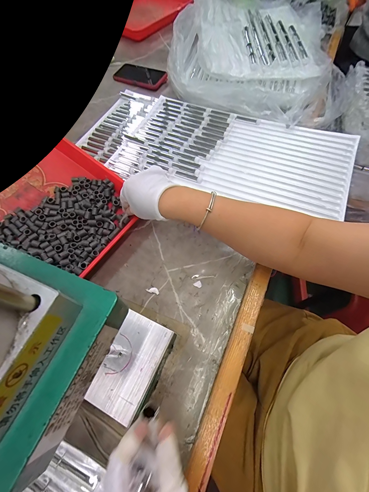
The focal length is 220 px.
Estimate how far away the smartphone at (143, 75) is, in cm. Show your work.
Edge pixels: (115, 72), (165, 82)
Real span across the view ≈ 15.8 cm
Apparent span = √((165 - 115)² + (82 - 72)²) = 51 px
Distance from the camera = focal length × real span / apparent span = 220 × 15.8 / 51 = 68.2 cm
